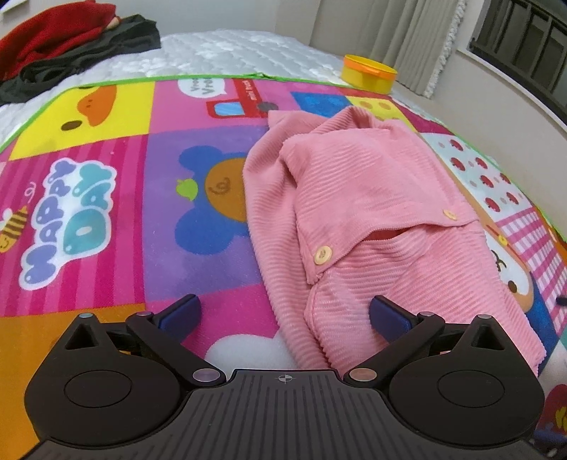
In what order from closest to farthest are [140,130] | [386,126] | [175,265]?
[175,265]
[386,126]
[140,130]

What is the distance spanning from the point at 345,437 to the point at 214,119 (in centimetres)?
30.9

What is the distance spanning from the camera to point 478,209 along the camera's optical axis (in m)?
0.285

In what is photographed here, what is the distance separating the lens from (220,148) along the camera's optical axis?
9.75 inches

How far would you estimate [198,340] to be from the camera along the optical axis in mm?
134

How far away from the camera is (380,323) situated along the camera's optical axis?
0.118 m

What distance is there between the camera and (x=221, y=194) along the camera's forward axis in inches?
8.16

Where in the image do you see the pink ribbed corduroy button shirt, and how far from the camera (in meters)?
(357, 198), 0.166 meters

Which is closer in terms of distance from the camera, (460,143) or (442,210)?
(442,210)

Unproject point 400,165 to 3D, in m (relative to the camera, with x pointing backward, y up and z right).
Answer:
(-0.186, 0.049, 0.090)

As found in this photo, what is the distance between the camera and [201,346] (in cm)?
13.3

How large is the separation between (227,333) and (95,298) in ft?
0.292

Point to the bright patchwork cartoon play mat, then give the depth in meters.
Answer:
(106, 198), 0.185 meters

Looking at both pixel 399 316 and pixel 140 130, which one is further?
pixel 140 130

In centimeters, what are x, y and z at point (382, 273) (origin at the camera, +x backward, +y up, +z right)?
(-14.8, -2.5, 5.8)

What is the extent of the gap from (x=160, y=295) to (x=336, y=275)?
10.6 cm

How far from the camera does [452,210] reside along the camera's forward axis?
170 millimetres

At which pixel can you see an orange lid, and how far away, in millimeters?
[378,69], 437 millimeters

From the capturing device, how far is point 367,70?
43.9cm

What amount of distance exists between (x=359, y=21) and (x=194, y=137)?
146.5 cm
